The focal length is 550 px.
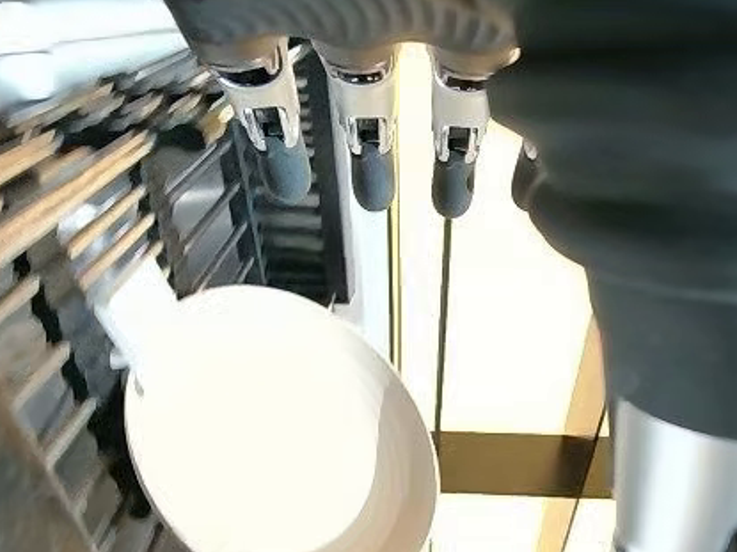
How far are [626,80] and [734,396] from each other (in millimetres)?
37

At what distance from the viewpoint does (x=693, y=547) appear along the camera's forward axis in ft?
0.228

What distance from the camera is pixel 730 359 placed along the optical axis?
58mm

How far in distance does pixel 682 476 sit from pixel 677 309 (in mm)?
24

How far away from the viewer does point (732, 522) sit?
2.60 inches

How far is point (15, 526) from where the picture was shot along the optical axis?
0.333ft

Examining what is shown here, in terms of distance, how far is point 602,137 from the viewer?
56 mm

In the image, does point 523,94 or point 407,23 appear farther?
point 407,23

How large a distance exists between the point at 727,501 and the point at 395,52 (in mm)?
121

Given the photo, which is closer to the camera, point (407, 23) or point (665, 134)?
point (665, 134)

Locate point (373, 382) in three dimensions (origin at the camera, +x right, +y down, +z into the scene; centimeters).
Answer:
(0.4, 7.8, 40.1)

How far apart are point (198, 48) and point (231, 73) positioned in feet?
0.064

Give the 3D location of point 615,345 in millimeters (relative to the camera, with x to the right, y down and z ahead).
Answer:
(31, 9, 68)

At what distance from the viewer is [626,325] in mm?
65

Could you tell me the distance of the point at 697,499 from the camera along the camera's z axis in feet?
0.219

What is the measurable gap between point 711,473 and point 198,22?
99 millimetres

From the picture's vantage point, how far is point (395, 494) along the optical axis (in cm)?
37.3

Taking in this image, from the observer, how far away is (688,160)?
0.052m

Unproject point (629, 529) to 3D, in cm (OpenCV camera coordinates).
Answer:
(3.8, 3.7, 7.7)

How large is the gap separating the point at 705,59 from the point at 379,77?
11.4cm
